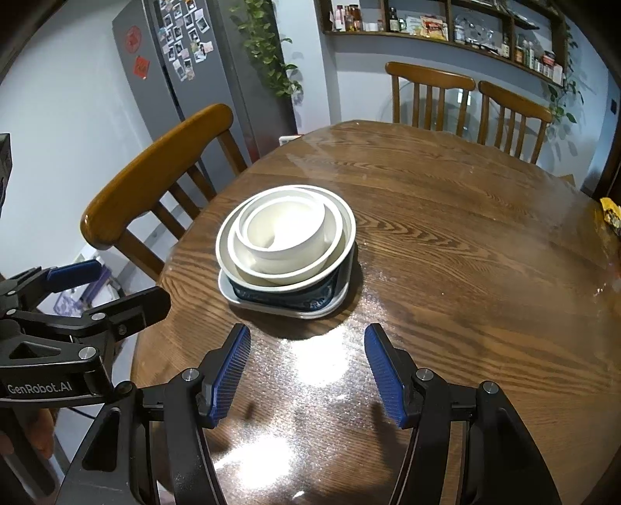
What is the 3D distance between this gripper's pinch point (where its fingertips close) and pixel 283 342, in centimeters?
11.4

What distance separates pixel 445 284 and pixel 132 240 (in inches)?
18.13

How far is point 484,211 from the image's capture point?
304 millimetres

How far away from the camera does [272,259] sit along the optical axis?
0.203 m

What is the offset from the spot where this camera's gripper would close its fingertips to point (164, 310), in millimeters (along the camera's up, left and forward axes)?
(12, 80, -17)

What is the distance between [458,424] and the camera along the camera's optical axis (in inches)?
5.99

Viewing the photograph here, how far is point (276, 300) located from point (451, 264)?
212mm

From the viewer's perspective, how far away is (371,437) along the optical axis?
0.537 ft

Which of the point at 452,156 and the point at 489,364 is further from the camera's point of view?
the point at 452,156

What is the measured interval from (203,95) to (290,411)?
1.265 m

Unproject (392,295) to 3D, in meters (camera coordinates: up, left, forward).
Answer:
(-0.032, -0.090, 0.247)

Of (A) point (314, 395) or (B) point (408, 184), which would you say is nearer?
(A) point (314, 395)

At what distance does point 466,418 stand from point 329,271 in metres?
0.151

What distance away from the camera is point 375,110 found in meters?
1.171

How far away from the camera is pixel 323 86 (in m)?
1.031

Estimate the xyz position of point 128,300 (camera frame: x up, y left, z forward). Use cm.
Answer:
(-1.7, 8.5, 8.9)

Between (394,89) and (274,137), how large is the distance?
0.725m

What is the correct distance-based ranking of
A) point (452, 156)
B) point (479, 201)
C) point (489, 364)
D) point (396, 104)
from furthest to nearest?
point (396, 104), point (452, 156), point (479, 201), point (489, 364)

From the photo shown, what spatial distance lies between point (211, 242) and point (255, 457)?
0.289 metres

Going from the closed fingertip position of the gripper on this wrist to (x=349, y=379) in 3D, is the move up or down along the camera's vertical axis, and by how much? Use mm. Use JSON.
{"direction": "down", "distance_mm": 68}

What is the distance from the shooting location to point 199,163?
1.256 meters

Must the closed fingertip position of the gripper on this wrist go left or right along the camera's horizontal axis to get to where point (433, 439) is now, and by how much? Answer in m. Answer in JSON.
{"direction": "right", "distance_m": 0.036}

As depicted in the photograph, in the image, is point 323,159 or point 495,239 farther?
point 323,159

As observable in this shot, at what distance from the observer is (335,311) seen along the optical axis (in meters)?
0.245

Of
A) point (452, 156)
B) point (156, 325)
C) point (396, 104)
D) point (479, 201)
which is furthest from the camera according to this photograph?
point (396, 104)

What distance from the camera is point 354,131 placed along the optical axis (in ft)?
1.687

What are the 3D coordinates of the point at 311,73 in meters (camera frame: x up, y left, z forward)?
(1.036, -0.016, 0.987)
